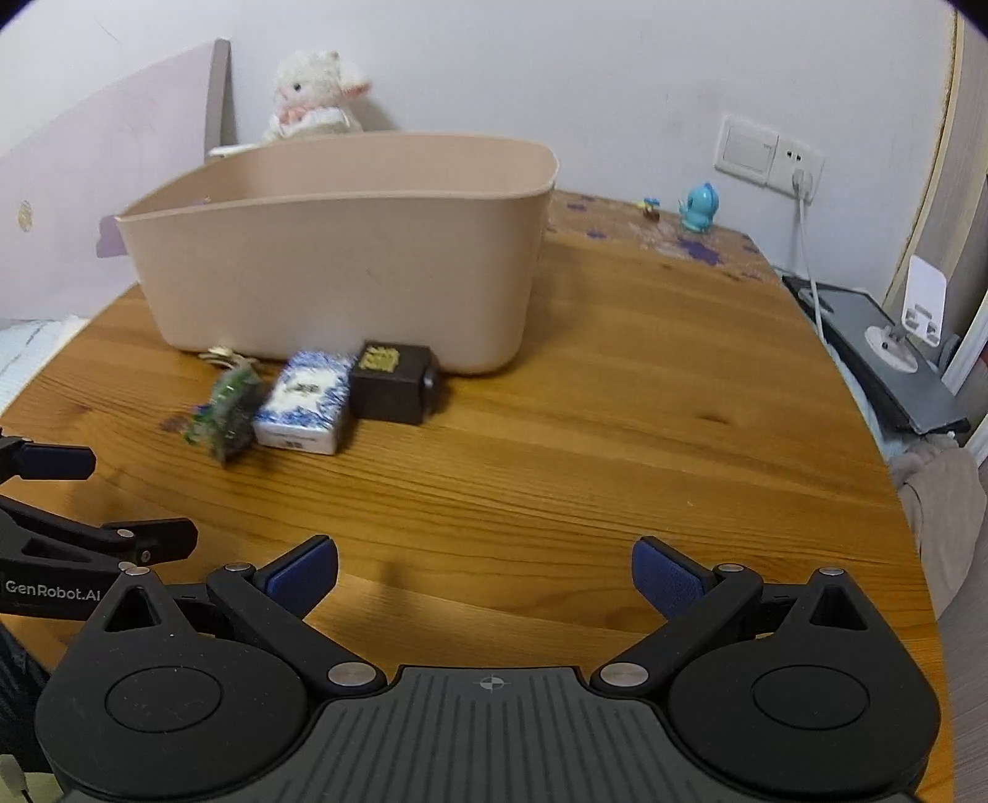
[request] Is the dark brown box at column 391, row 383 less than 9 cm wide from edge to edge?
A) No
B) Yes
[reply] B) Yes
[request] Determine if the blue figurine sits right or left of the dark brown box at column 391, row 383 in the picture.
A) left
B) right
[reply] B) right
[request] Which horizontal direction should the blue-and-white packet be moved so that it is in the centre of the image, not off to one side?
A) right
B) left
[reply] A) right
